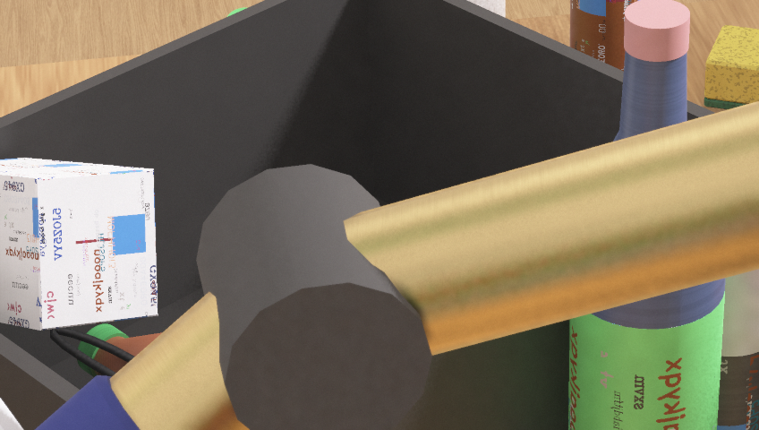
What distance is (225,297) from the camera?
0.786m

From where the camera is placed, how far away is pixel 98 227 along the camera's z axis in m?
1.138

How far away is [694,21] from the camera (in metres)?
1.679

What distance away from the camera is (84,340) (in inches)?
49.50

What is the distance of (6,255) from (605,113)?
0.353m

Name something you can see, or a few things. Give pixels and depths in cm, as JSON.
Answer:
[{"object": "box", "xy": [75, 244], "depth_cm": 113.0}]

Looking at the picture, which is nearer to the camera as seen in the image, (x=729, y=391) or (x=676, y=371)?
(x=676, y=371)

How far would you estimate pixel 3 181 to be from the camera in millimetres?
1139

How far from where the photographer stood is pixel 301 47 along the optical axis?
4.543ft

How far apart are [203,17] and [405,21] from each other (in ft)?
6.665

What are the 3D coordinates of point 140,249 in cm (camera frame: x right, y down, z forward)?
(-12.1, 1.7, 115.4)

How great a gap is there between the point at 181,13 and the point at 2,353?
236.7cm

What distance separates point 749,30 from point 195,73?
448 mm

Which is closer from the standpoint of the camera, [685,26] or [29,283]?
[685,26]

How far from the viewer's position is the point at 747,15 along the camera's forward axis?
1.684 m

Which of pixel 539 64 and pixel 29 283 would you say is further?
pixel 539 64

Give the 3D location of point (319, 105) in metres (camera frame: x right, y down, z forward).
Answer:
(-0.037, -0.068, 1.416)

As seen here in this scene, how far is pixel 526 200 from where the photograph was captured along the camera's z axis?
0.771m
